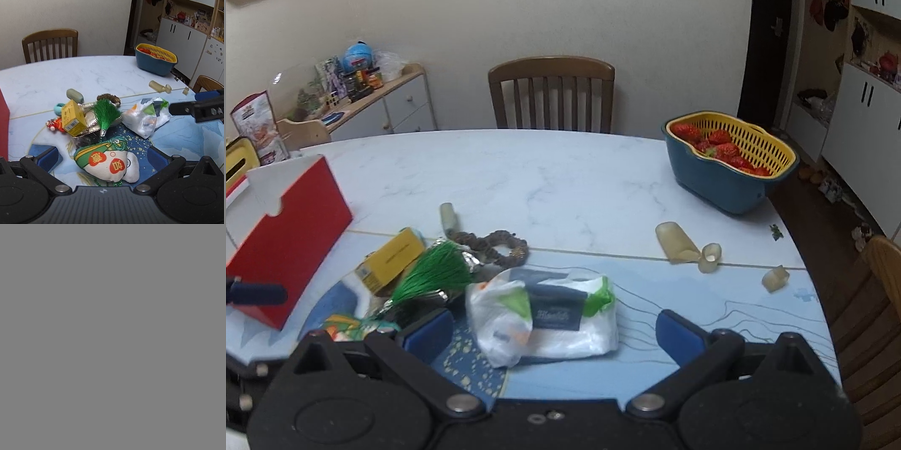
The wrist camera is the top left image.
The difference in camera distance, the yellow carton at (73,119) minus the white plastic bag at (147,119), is -2.2 in.
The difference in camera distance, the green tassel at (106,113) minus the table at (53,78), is -6.0 in.
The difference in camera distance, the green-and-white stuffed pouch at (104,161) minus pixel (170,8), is -66.8 in.
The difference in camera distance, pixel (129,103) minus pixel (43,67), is -3.7 in.
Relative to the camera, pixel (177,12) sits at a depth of 74.2 in.
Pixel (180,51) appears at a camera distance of 75.3 in.
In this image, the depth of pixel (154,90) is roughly 16.6 in.
